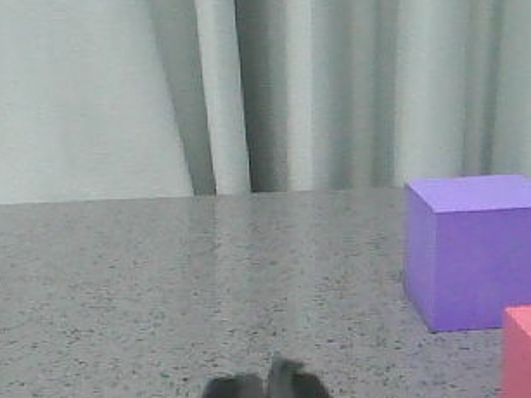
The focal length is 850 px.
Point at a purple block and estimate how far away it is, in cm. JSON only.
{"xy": [485, 236], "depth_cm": 38.8}
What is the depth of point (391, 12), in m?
0.645
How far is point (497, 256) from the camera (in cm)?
39.1
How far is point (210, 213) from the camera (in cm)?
60.9
